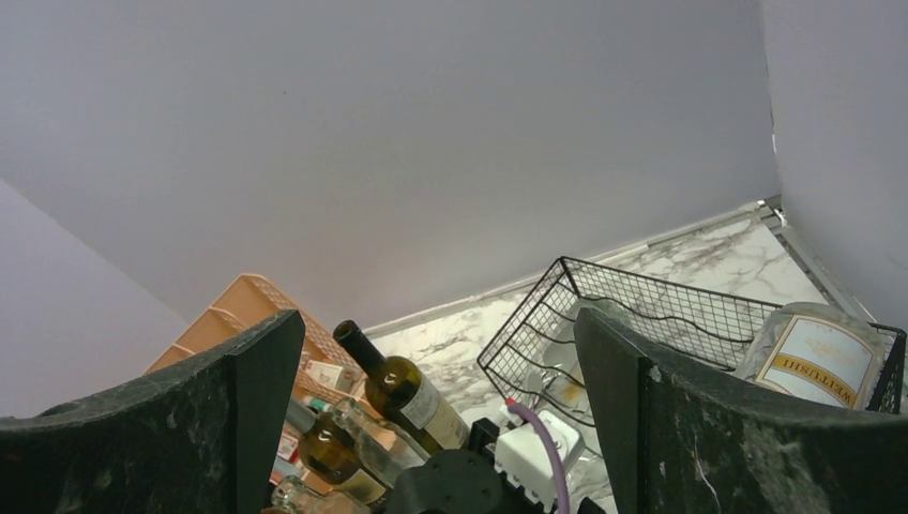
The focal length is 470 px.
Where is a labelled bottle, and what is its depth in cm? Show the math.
Position in the image: (405, 398)
Edge pixels: (376, 410), (418, 368)
Size in pixels = √((418 - 376)² + (410 - 368)²) = 59 px
Actual size ≈ 7.0 cm
Depth = focal length × actual size / size in pixels = 470 × 7.0 / 59 = 55.8 cm
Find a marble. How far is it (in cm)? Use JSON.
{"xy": [729, 259], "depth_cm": 71.1}
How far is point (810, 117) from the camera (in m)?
0.582
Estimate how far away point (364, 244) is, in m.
0.873
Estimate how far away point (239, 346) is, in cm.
10.8
